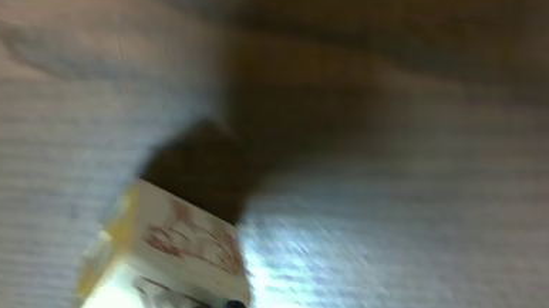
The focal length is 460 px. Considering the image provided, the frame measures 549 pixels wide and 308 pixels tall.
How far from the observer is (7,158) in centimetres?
11.7

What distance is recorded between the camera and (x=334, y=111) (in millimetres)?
111

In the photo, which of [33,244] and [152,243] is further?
[33,244]

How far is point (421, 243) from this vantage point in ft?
0.39

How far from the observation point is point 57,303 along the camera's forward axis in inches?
5.06

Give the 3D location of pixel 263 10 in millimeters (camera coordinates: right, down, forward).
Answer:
(-3, -32, 105)

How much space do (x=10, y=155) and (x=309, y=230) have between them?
8.3 cm

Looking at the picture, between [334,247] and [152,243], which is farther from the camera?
[334,247]

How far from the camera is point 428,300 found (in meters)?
0.12

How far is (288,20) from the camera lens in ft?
0.35

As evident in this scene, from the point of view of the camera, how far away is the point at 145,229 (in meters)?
0.10

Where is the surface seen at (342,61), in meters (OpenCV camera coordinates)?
(0.015, -0.021, 0.108)

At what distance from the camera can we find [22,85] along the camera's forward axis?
0.11 metres

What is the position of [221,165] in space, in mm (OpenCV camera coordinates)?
(-14, 3, 115)

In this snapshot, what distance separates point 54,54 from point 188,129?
38 mm

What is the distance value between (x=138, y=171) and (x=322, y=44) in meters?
0.06

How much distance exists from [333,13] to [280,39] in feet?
0.04

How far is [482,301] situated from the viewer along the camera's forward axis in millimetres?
122

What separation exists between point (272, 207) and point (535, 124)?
61 mm

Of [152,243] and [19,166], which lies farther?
[19,166]

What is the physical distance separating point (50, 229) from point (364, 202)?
0.280 ft
